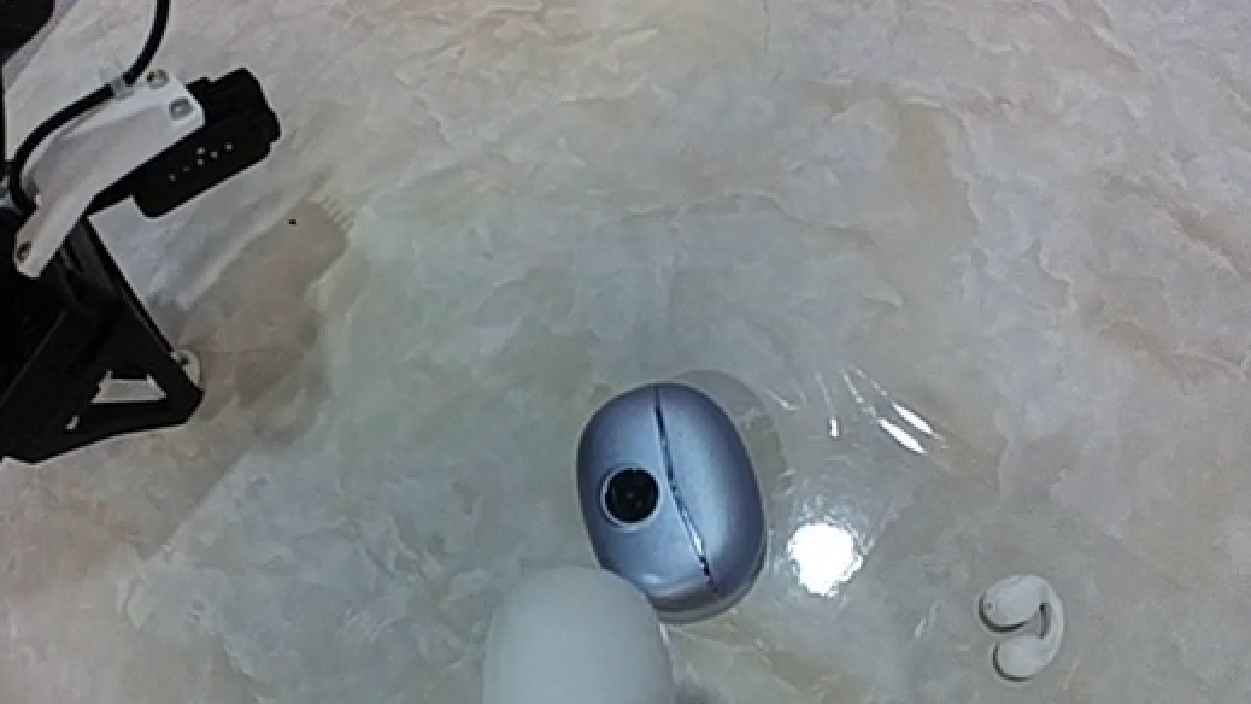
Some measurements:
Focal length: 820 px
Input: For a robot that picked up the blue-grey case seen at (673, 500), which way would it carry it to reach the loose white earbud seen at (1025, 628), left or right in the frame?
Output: Right.
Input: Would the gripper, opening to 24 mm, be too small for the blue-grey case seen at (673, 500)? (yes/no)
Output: Yes.
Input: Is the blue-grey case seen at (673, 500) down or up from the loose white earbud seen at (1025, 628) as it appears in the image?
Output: Up.
